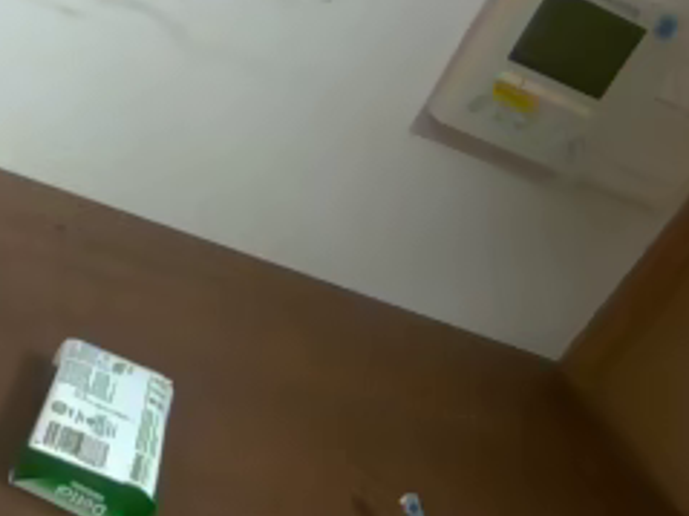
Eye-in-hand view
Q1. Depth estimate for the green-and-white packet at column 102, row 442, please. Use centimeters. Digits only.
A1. 35.7

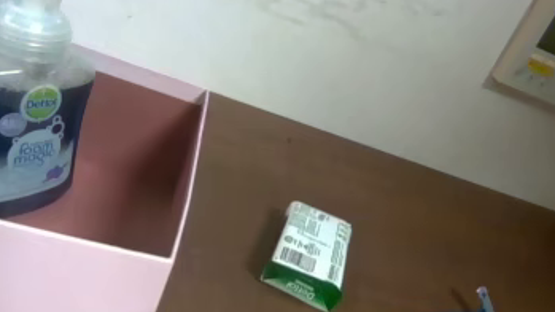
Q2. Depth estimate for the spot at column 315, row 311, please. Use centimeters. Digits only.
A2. 36.3

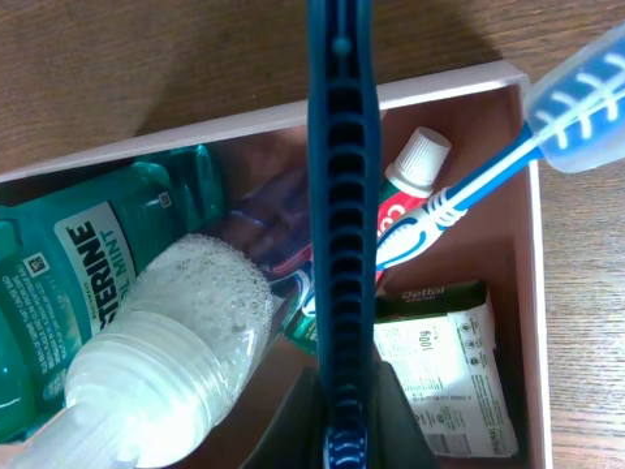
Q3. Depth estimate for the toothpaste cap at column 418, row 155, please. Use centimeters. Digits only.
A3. 16.6

